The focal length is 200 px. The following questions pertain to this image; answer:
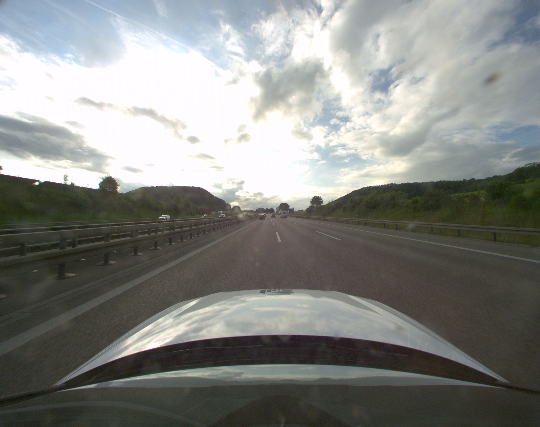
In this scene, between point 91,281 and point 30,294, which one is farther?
point 91,281

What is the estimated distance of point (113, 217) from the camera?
142ft

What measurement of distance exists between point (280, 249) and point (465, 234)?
12.1m

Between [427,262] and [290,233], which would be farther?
[290,233]

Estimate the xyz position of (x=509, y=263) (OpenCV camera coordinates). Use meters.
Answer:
(6.59, 1.41, 5.65)

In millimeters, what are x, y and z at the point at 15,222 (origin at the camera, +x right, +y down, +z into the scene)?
(-30872, 1236, 24132)

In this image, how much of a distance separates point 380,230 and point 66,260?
707 inches

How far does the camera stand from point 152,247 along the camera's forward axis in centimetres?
882

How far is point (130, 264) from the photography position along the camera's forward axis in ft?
20.1

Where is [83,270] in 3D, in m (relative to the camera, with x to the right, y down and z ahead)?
(-5.16, 1.56, 5.48)

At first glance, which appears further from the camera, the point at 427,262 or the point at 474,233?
the point at 474,233

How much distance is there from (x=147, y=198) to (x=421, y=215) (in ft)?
233

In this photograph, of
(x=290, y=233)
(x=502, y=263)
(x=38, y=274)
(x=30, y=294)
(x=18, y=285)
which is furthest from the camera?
(x=290, y=233)

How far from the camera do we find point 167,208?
78104 mm

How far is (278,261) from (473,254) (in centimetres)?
682

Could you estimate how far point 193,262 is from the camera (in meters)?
6.54

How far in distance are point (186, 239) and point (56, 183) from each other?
154 ft

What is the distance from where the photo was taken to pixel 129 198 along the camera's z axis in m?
53.9

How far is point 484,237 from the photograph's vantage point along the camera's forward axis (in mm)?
11065

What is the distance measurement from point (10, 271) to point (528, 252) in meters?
14.1

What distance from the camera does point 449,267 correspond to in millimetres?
5366

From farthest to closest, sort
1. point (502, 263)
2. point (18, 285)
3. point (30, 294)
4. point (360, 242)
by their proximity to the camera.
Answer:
point (360, 242)
point (502, 263)
point (18, 285)
point (30, 294)

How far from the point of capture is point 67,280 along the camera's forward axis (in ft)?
15.4
